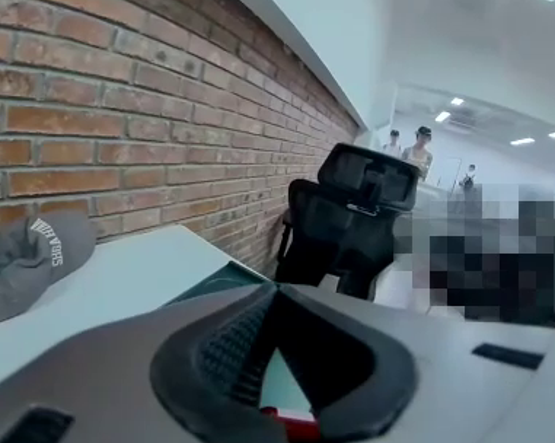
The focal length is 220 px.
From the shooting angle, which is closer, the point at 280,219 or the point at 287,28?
the point at 287,28

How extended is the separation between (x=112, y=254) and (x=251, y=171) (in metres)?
0.594

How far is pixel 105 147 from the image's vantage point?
1.232 ft

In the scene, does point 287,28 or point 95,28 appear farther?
point 287,28

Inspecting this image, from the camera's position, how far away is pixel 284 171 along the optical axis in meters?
1.154

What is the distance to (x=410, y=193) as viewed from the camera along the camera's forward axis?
0.670 metres

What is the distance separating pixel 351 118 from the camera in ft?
6.785

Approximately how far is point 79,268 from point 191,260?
249 millimetres

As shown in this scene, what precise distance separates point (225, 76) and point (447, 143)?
5165mm

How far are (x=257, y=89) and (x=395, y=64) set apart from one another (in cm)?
252.5

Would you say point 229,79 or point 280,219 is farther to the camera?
point 280,219

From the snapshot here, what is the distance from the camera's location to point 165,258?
1.622 feet

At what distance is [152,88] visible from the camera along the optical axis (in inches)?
15.70

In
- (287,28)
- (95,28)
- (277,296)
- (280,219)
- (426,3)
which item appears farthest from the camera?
(426,3)

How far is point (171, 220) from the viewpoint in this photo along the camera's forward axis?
0.625 metres

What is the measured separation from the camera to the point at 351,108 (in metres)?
1.504

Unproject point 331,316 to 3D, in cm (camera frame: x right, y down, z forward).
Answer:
(2.1, 3.8, 8.4)

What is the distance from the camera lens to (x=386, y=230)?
0.721 m

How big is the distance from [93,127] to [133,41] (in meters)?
0.200

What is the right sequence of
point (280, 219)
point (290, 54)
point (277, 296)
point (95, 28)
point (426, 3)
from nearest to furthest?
point (277, 296)
point (95, 28)
point (290, 54)
point (280, 219)
point (426, 3)

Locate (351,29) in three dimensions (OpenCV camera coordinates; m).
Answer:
(0.433, -1.053, 0.906)

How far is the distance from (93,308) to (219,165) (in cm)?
54.0

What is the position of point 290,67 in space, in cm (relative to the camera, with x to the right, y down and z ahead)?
(6.2, -67.5, 81.9)
